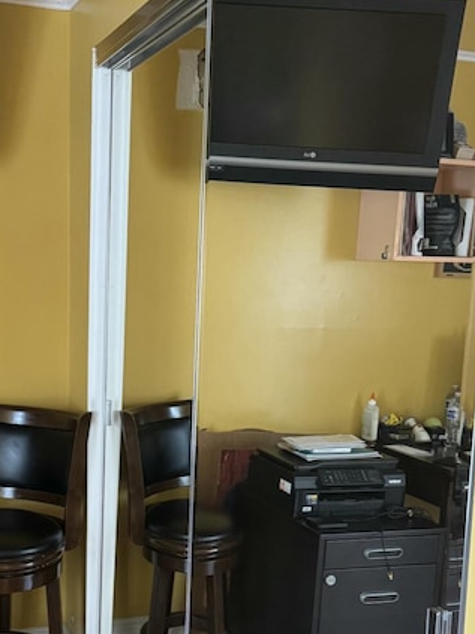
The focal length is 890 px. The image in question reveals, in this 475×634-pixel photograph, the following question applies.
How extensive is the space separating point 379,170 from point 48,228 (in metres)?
1.94

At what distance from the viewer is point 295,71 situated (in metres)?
1.68

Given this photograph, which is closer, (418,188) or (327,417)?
(418,188)

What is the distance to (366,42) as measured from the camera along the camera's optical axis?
144 cm

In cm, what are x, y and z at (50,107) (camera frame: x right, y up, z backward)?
(-65, 72, -311)

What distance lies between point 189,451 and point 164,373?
30 centimetres

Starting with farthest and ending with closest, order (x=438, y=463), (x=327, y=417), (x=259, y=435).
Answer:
1. (x=259, y=435)
2. (x=327, y=417)
3. (x=438, y=463)

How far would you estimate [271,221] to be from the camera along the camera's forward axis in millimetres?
1768

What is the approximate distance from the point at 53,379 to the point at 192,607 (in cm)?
126

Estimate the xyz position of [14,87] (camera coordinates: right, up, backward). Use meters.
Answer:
(-0.76, 0.77, -3.06)

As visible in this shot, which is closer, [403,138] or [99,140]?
[403,138]

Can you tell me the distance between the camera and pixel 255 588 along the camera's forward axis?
1832 mm

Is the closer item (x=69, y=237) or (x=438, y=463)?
(x=438, y=463)

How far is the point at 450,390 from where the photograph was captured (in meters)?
1.15

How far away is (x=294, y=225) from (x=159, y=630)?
1.31 m

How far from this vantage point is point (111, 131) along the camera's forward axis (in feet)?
9.24

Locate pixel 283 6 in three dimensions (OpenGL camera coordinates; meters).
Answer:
(0.08, 0.56, -1.71)

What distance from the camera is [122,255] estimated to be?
281 cm

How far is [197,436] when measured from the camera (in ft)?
6.80

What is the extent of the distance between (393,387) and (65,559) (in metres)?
2.09

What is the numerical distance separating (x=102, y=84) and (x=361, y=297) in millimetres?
1658

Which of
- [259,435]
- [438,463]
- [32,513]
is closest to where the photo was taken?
[438,463]

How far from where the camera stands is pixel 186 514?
2.20 metres
